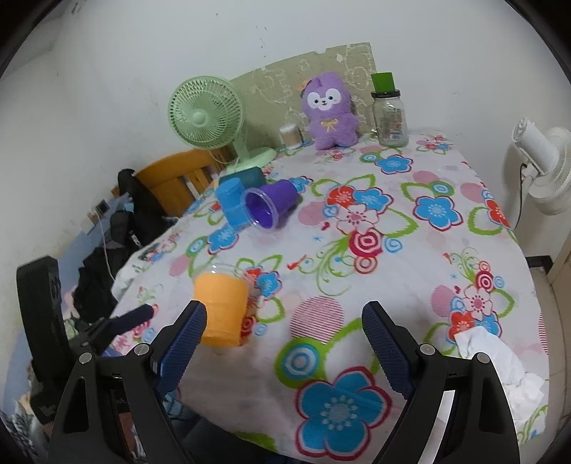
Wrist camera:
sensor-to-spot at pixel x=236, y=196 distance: 370 millimeters
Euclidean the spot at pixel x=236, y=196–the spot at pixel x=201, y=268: 141 millimeters
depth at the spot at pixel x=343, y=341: 198 millimeters
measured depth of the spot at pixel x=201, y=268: 363 millimeters
